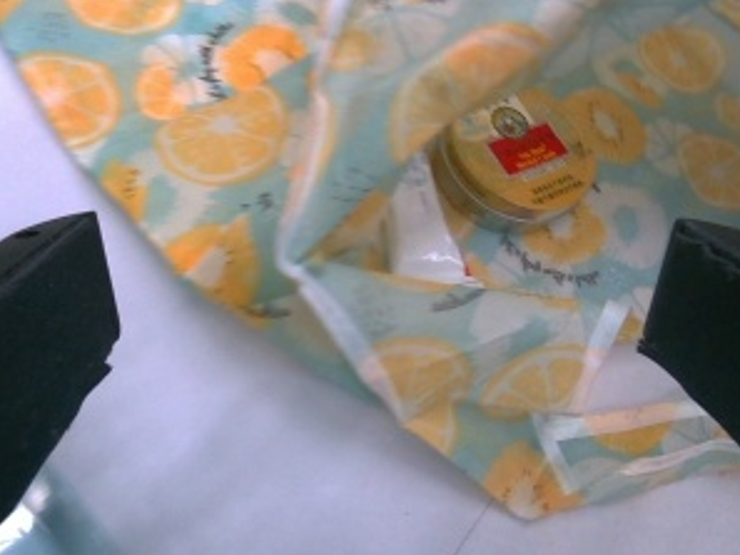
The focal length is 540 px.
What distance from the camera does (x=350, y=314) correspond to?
156mm

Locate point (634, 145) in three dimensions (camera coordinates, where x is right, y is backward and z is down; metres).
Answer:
(0.139, -0.293, -0.070)

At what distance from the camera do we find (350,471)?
0.628ft

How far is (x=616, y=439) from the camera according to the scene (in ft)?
0.713

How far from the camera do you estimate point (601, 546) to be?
203mm

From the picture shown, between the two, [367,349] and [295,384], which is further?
[295,384]

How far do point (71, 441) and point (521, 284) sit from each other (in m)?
0.185

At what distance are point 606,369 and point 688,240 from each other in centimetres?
16.3

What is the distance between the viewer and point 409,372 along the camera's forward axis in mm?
168

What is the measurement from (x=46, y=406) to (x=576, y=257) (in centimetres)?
23.1

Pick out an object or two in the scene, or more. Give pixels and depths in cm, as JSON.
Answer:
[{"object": "bag", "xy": [227, 135], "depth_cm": 20.8}, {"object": "red label", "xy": [517, 160], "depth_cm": 23.7}]

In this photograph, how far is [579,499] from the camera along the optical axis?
8.03 inches

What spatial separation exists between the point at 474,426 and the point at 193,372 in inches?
4.02

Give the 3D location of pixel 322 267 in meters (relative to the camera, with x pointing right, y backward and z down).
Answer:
(-0.014, -0.159, -0.003)

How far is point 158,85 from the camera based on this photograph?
23.3 centimetres

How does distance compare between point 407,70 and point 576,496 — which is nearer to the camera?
point 407,70

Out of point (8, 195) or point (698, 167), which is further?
point (698, 167)

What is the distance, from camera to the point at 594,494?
20.6 cm
